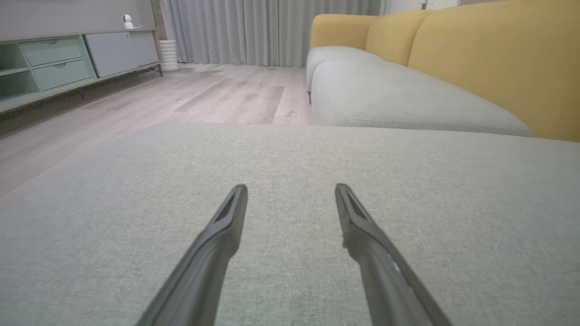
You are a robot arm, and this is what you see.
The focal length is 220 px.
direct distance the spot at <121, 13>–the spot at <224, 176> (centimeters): 297
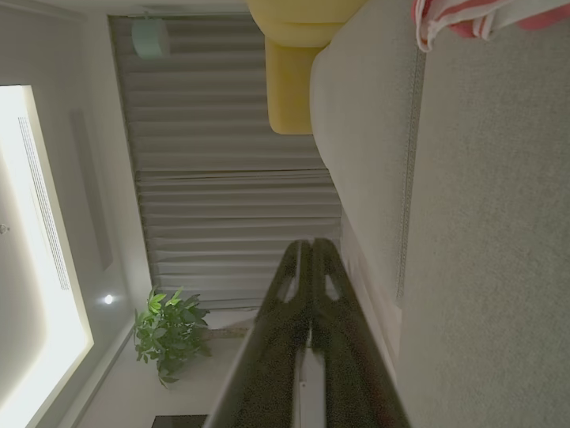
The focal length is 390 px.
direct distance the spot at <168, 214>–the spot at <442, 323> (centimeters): 391
